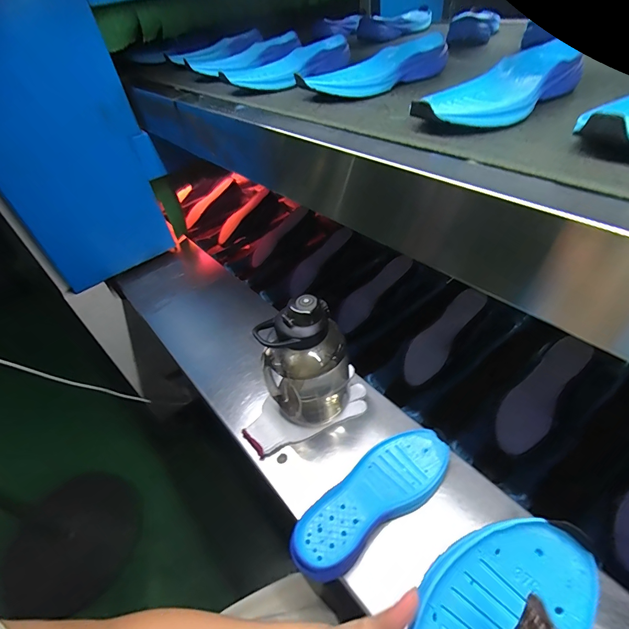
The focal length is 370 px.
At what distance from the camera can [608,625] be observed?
40.5cm

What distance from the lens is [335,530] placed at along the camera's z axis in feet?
1.572

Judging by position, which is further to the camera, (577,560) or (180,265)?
(180,265)

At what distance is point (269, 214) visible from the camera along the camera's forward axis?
1107 mm

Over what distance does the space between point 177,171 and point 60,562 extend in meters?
1.053

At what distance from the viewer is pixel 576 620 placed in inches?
10.12

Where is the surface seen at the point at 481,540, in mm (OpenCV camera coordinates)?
(128, 173, 283)

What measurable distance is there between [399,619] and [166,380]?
0.999m

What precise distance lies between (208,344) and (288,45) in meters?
0.650

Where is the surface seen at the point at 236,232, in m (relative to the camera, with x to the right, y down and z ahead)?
(-0.225, -0.237, 1.068)

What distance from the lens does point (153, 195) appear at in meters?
0.909

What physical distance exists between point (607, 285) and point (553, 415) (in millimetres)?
218

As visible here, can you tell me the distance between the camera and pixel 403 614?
0.845 ft

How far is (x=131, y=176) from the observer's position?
0.829m

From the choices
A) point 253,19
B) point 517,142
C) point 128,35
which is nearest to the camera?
point 517,142

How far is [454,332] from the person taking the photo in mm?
708

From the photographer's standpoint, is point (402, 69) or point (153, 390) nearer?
point (402, 69)

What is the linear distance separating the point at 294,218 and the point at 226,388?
20.96 inches

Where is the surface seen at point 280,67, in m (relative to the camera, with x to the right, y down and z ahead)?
(-0.061, -0.444, 0.666)

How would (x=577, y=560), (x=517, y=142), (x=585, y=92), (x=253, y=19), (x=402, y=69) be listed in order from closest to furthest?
(x=577, y=560) → (x=517, y=142) → (x=585, y=92) → (x=402, y=69) → (x=253, y=19)

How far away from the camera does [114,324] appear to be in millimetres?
962

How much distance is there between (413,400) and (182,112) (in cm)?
66.5

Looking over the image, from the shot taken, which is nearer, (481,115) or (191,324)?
(481,115)
